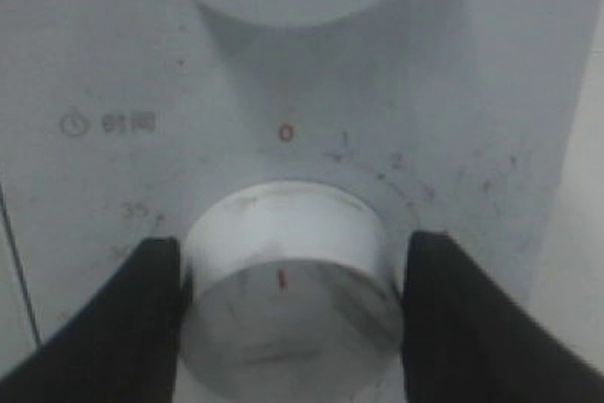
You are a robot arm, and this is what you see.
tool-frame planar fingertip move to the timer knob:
right 0.0cm and down 0.5cm
